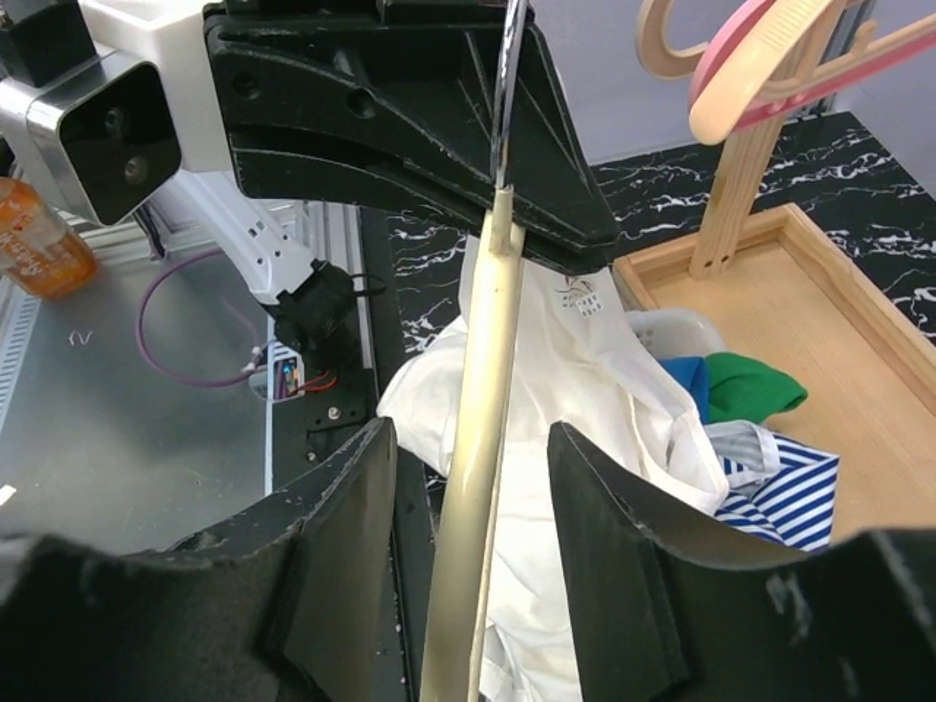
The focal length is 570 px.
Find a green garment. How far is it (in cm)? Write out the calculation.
Position in the image: (752, 391)
Edges: (712, 387), (805, 390)
Apparent span = √((805 - 712)² + (390 - 387)²) = 93 px
Actual span ≈ 7.4 cm
Distance from the camera = focal length · actual span / apparent span = 570 · 7.4 / 93 = 45.4 cm
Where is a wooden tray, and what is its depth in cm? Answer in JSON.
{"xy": [791, 306], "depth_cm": 65.5}
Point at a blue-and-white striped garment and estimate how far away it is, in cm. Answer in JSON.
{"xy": [781, 478], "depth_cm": 42.4}
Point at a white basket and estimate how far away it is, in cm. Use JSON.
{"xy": [674, 332], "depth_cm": 55.2}
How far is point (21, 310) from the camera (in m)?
0.80
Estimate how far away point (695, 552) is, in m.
0.07
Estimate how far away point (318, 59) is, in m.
0.17
